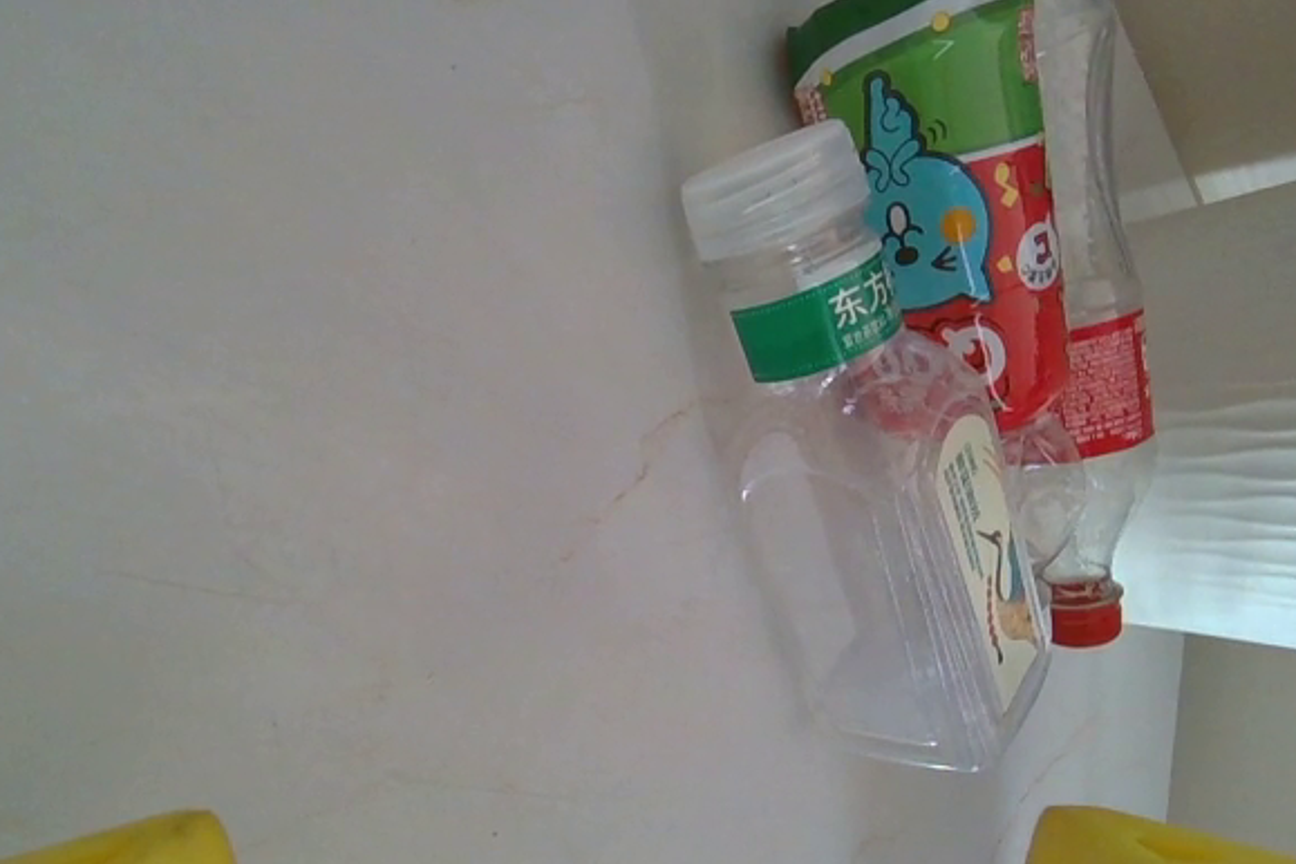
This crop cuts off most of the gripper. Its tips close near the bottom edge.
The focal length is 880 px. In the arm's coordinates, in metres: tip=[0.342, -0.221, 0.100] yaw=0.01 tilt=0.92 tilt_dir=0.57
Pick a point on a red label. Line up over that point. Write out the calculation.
Red label: pixel (1109, 417)
Spot straight below the gripper: (272, 733)
Gap right in the picture ≈ 0.265 m
Gap up in the picture ≈ 0.067 m
Picture right, in the arm's axes = (cos(yaw), sin(yaw)) = (cos(0.01), sin(0.01)) = (1.000, 0.010)
Picture up, in the arm's axes = (-sin(yaw), cos(yaw)) = (-0.010, 1.000)
Move = gap right × picture right + gap up × picture up = 0.265 × (1.000, 0.010) + 0.067 × (-0.010, 1.000) = (0.264, 0.070) m
Target = tip + move = (0.342, -0.221) + (0.264, 0.070) = (0.606, -0.151) m
Length of the move = √(0.264² + 0.070²) = 0.273 m
Lined up already (within 0.02 m)? 0.273 ≥ 0.02, so no
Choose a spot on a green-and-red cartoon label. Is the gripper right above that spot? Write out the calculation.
Green-and-red cartoon label: pixel (923, 70)
Spot straight below the gripper: (272, 733)
Gap right in the picture ≈ 0.140 m
Gap up in the picture ≈ 0.144 m
Picture right, in the arm's axes = (cos(yaw), sin(yaw)) = (cos(0.01), sin(0.01)) = (1.000, 0.010)
Picture up, in the arm's axes = (-sin(yaw), cos(yaw)) = (-0.010, 1.000)
Move = gap right × picture right + gap up × picture up = 0.140 × (1.000, 0.010) + 0.144 × (-0.010, 1.000) = (0.139, 0.145) m
Target = tip + move = (0.342, -0.221) + (0.139, 0.145) = (0.481, -0.076) m
Length of the move = √(0.139² + 0.145²) = 0.201 m
Lined up (within 0.02 m)? 0.201 ≥ 0.02, so no
